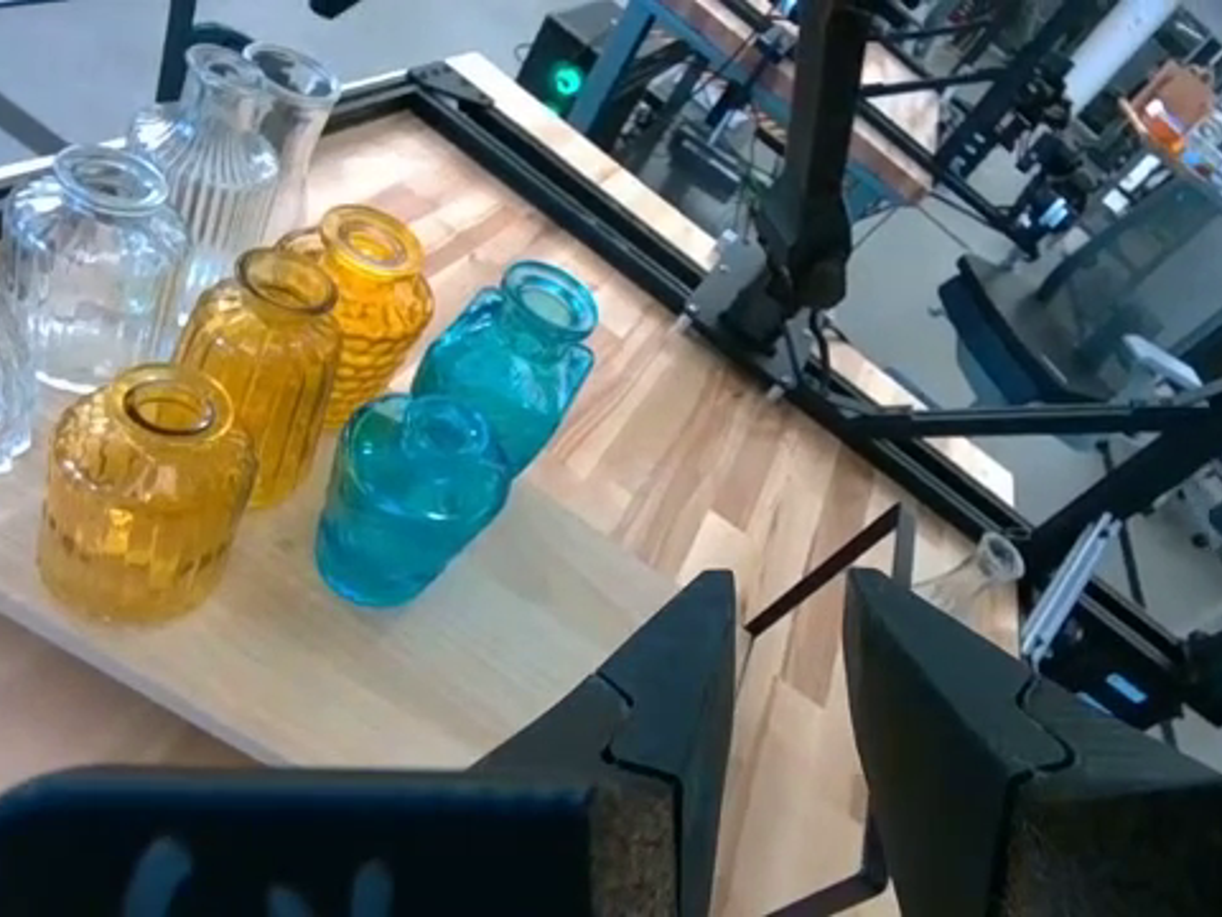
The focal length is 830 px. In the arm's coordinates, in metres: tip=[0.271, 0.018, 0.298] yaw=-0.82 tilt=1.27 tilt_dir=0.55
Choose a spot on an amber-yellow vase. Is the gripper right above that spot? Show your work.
Amber-yellow vase: at (258, 342)
Where the gripper would land: below the image
Offset right in the image ≈ -0.113 m
Offset up in the image ≈ 0.191 m
Image right, in the arm's axes = (cos(yaw), sin(yaw)) = (cos(-0.82), sin(-0.82)) = (0.682, -0.731)
Image up, in the arm's axes = (-sin(yaw), cos(yaw)) = (0.731, 0.682)
Move = offset right × image right + offset up × image up = -0.113 × (0.682, -0.731) + 0.191 × (0.731, 0.682) = (0.063, 0.213) m
New position = tip + move = (0.271, 0.018) + (0.063, 0.213) = (0.334, 0.231) m
Length of the move = √(0.063² + 0.213²) = 0.222 m
Lined up (within 0.02 m)? 0.222 ≥ 0.02, so no
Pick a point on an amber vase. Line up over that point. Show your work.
Amber vase: at (360, 243)
Where the gripper would land: below the image
Offset right in the image ≈ -0.103 m
Offset up in the image ≈ 0.270 m
Image right, in the arm's axes = (cos(yaw), sin(yaw)) = (cos(-0.82), sin(-0.82)) = (0.682, -0.731)
Image up, in the arm's axes = (-sin(yaw), cos(yaw)) = (0.731, 0.682)
Move = offset right × image right + offset up × image up = -0.103 × (0.682, -0.731) + 0.270 × (0.731, 0.682) = (0.127, 0.259) m
New position = tip + move = (0.271, 0.018) + (0.127, 0.259) = (0.398, 0.277) m
Length of the move = √(0.127² + 0.259²) = 0.288 m
Lined up to begin with (within 0.02 m)? 0.288 ≥ 0.02, so no
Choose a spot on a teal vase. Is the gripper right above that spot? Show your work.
Teal vase: at (507, 360)
Where the gripper would land: below the image
Offset right in the image ≈ -0.027 m
Offset up in the image ≈ 0.237 m
Image right, in the arm's axes = (cos(yaw), sin(yaw)) = (cos(-0.82), sin(-0.82)) = (0.682, -0.731)
Image up, in the arm's axes = (-sin(yaw), cos(yaw)) = (0.731, 0.682)
Move = offset right × image right + offset up × image up = -0.027 × (0.682, -0.731) + 0.237 × (0.731, 0.682) = (0.155, 0.181) m
New position = tip + move = (0.271, 0.018) + (0.155, 0.181) = (0.426, 0.199) m
Length of the move = √(0.155² + 0.181²) = 0.238 m
Lined up (within 0.02 m)? 0.238 ≥ 0.02, so no
